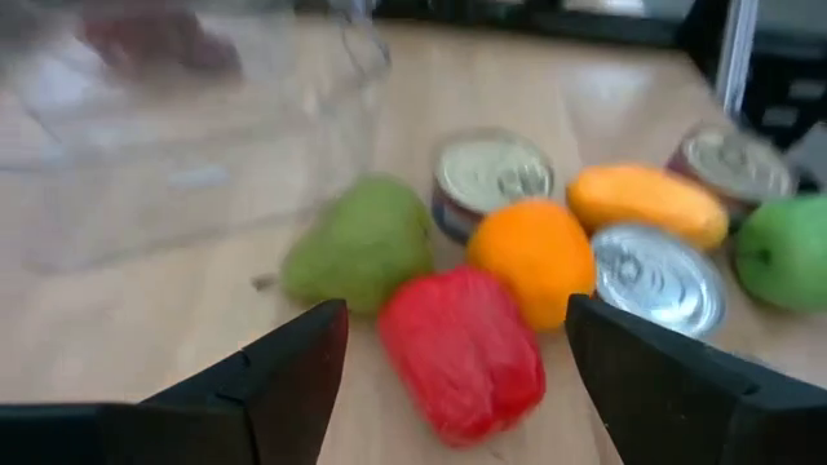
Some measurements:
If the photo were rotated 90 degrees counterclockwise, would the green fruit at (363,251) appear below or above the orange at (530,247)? Below.
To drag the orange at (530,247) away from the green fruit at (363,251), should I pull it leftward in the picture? No.
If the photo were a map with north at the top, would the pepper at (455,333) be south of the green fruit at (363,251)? Yes.
